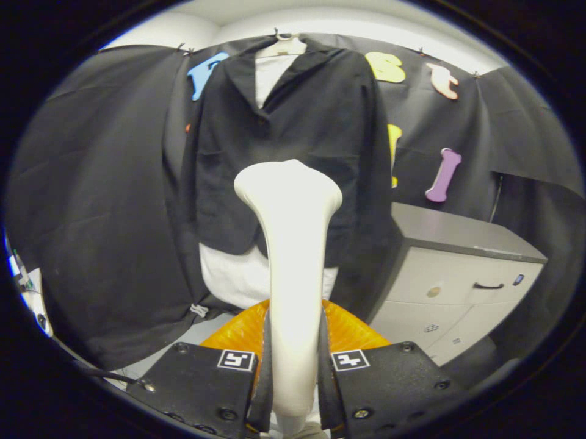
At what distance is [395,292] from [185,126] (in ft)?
3.71

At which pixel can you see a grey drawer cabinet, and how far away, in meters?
(451,269), 0.276 meters

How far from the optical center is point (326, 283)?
381 millimetres

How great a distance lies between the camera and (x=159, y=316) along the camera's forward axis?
94.0cm

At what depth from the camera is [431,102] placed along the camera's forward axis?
22.58 inches

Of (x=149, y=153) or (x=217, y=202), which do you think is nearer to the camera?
(x=217, y=202)

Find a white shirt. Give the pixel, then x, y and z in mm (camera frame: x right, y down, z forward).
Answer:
(245, 278), at (-106, 147, 405)

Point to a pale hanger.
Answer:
(284, 45)

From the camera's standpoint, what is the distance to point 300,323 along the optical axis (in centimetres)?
10.0

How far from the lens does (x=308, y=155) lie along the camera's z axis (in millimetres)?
345

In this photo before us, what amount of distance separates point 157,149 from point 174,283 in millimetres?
916

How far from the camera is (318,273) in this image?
12.6 cm

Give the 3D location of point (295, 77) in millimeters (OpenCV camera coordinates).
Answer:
(2, -339, 300)

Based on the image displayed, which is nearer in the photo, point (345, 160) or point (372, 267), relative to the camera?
point (345, 160)

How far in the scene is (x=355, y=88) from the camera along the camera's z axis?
1.016 ft

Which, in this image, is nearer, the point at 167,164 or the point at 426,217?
the point at 426,217

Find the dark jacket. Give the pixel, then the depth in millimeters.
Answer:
[293,141], 345 millimeters

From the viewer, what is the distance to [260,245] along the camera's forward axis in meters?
0.39

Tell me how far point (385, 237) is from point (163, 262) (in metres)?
1.13

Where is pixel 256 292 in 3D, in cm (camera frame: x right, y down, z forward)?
(-8.2, 18.7, 40.4)

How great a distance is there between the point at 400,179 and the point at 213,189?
73.9cm

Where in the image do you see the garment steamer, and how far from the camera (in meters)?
(293, 256), 0.126 meters
